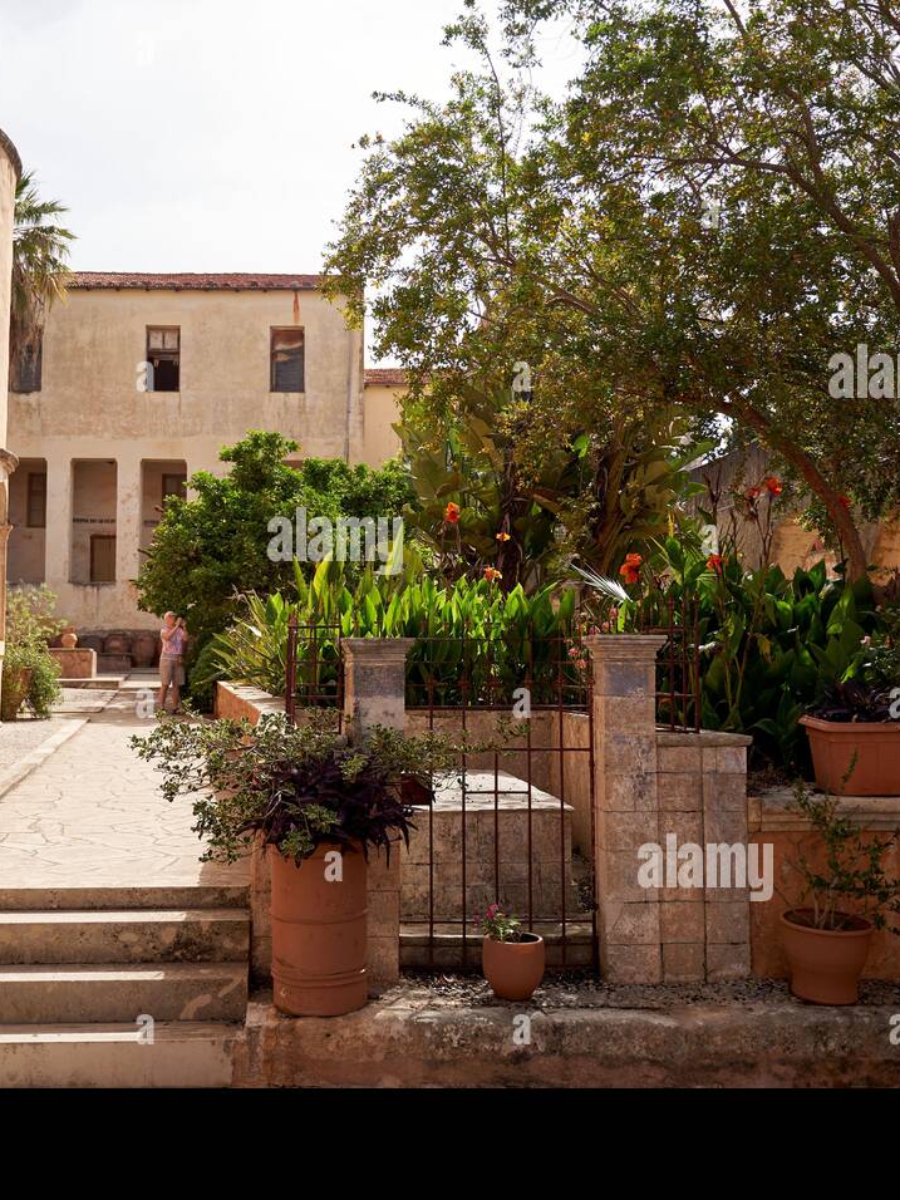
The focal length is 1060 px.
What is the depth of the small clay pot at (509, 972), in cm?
460.9
